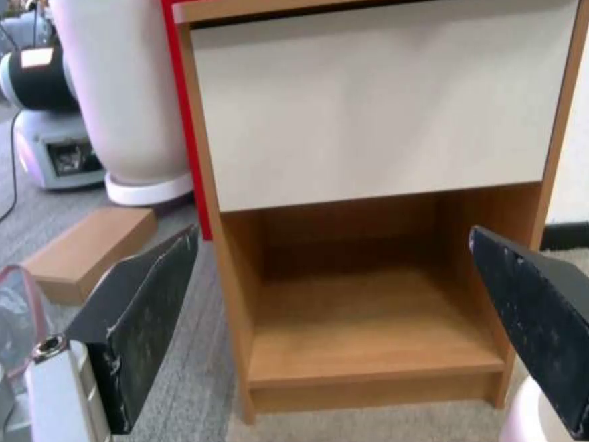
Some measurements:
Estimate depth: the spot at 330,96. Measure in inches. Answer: Maybe 12.8in.
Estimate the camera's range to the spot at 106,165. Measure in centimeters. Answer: Around 97.9cm.
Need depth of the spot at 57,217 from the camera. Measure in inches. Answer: The spot at 57,217 sits about 43.6in away.
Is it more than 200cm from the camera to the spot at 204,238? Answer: No.
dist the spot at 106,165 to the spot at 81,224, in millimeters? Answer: They're about 146mm apart.
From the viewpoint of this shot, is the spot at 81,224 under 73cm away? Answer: No.
